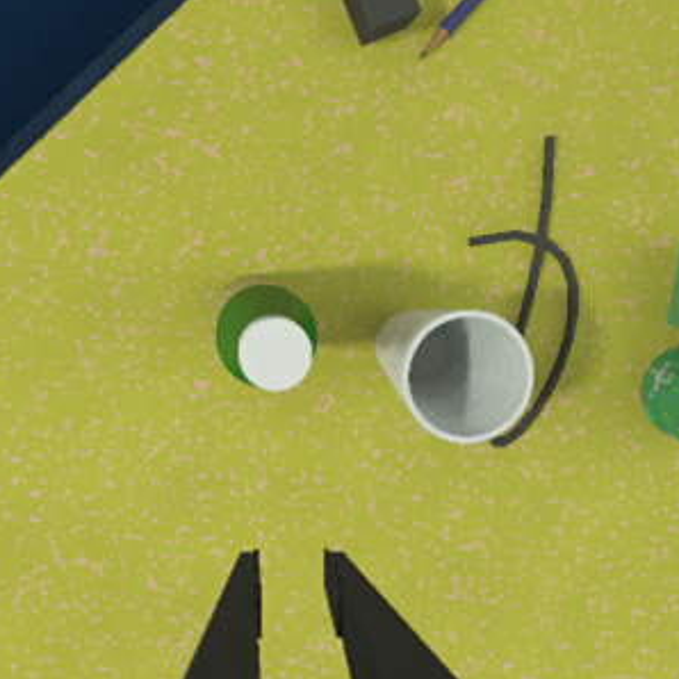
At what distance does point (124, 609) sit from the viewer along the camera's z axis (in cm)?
42.4

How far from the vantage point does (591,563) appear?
48.4 cm

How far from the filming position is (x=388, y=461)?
0.44 metres

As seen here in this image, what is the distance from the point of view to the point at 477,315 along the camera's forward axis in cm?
33.9

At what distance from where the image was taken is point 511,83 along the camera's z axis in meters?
0.42

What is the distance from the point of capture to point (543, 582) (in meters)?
0.48

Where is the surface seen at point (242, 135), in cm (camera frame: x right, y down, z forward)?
(-6.4, -13.4, 38.9)

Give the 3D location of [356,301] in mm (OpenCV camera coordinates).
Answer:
(9, -27, 422)

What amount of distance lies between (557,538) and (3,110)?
2.728ft

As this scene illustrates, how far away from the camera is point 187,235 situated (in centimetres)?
39.3

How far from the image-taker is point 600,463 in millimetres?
474
